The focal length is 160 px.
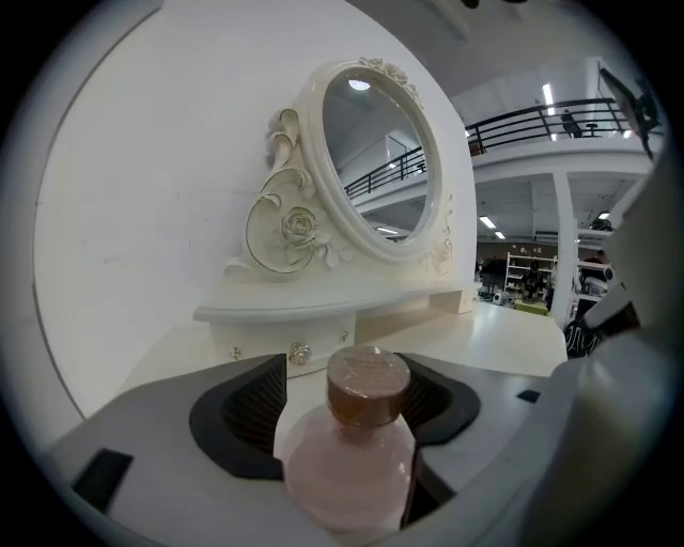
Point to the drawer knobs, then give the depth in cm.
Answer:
(300, 354), 16.6 cm

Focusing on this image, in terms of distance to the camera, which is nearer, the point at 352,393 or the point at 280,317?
the point at 352,393

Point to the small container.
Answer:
(347,471)

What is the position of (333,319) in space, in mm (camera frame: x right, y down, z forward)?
(-8, 55, 188)

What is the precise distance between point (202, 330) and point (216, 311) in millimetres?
163

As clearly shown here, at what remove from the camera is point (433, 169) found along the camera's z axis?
0.483 m

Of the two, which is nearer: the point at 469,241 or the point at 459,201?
the point at 459,201

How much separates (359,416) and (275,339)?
11.7 cm

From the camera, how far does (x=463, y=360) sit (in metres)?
0.209

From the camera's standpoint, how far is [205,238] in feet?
0.708

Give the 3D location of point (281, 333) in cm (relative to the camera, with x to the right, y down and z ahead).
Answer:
(-6.1, 6.2, 15.6)

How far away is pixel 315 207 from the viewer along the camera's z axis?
0.278 m

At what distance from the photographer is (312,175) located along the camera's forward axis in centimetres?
26.2

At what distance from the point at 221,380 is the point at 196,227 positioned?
0.264 m

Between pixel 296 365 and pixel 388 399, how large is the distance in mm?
132

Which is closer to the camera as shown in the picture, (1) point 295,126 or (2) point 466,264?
(1) point 295,126

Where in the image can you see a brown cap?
[366,377]

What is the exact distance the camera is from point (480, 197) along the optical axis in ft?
9.043

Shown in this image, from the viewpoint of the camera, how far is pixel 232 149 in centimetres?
21.7

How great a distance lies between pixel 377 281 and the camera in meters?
0.376
